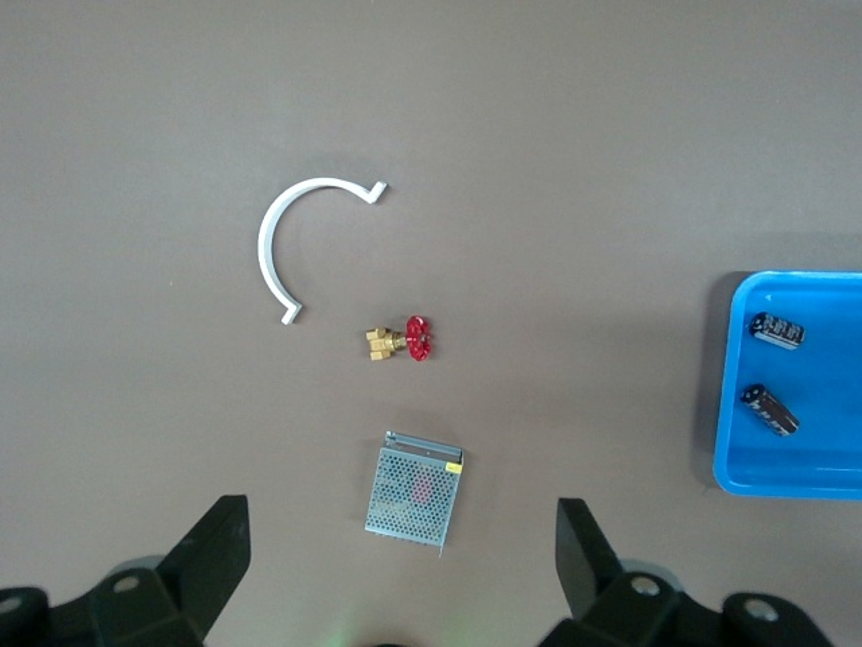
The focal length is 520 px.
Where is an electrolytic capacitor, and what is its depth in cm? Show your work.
Pixel: (758, 398)
Edges: (747, 388), (793, 431)
Apparent span = √((793 - 747)² + (431 - 388)²) = 63 px
Physical span ≈ 6.9 cm
Distance = focal length × physical span / apparent span = 520 × 6.9 / 63 = 57.0 cm
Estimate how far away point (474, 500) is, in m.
0.66
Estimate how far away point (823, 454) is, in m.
0.62
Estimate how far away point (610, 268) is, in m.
0.61
